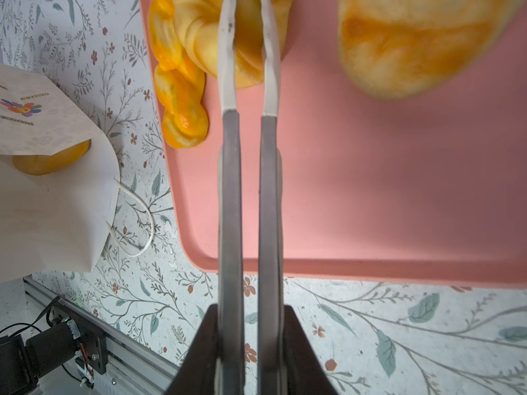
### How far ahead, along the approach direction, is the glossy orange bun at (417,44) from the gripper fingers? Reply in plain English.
In the gripper's forward direction, the gap from the tips to the glossy orange bun at (417,44) measures 2.1 in.

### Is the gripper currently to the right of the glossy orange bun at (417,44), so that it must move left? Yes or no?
no

